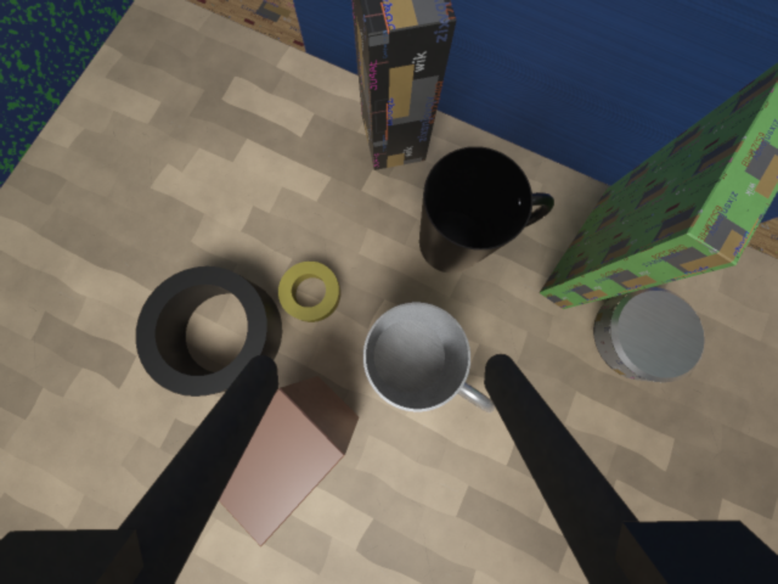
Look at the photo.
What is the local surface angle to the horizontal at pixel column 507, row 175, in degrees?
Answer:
~86 deg.
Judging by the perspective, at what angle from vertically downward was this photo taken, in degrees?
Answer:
~10 deg.
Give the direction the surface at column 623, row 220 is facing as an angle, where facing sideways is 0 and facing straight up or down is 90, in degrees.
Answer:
~0 deg.
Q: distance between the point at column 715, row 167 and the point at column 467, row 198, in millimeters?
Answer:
~178mm.
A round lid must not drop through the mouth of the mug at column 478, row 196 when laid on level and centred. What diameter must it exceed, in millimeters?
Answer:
~78mm.
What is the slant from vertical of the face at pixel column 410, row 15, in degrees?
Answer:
~90 deg.
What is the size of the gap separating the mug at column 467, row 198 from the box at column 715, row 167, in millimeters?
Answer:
~45mm.
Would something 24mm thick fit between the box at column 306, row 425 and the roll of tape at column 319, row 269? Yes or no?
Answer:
Yes.
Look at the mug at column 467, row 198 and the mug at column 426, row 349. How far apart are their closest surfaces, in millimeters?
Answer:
~44mm.
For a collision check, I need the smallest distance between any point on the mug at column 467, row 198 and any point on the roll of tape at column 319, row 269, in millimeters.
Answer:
~86mm.
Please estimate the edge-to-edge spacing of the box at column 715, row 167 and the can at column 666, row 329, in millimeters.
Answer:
~28mm.
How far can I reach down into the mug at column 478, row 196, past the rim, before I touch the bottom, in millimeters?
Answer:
~104mm.
